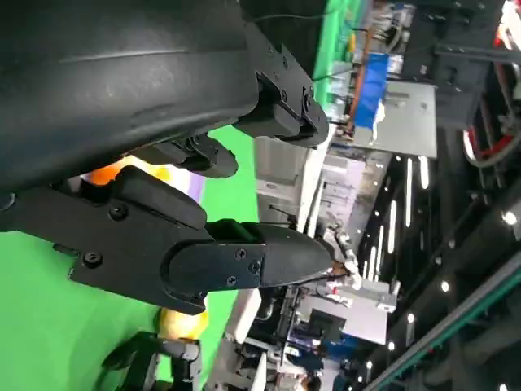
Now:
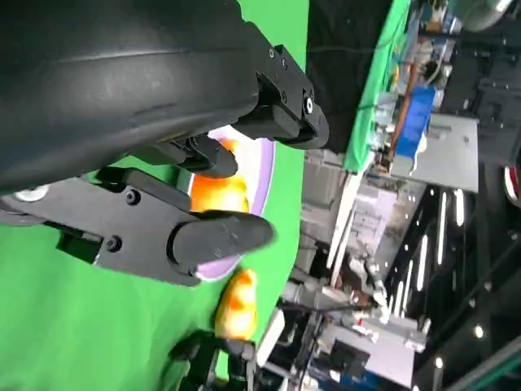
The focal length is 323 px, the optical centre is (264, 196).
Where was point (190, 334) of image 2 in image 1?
[129, 339]
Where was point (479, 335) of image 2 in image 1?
[445, 289]
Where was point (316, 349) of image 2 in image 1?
[295, 320]
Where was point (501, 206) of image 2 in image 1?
[462, 168]
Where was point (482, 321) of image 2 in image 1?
[447, 277]
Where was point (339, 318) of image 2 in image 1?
[314, 288]
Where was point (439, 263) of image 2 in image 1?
[407, 226]
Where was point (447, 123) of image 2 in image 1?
[404, 90]
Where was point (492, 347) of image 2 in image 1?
[457, 299]
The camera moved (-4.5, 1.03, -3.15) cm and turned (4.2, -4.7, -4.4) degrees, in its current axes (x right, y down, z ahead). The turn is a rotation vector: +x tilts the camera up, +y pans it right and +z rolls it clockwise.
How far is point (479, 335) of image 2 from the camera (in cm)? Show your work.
Same point in image 1: (445, 289)
Lens distortion: small
Corrected for the turn = (445, 289) rotated by (-4.2, 4.7, 4.4) degrees = (478, 337)
Shift in y = 337 - 335 = 2 px, too small to triangulate
Depth by eye ≈ 437.6 cm
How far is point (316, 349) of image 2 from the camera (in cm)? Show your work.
Same point in image 1: (295, 320)
Lens distortion: small
Corrected for the turn = (295, 320) rotated by (-4.2, 4.7, 4.4) degrees = (312, 353)
Shift in x = 312 - 316 = -4 px, too small to triangulate
Depth by eye ≈ 328.1 cm
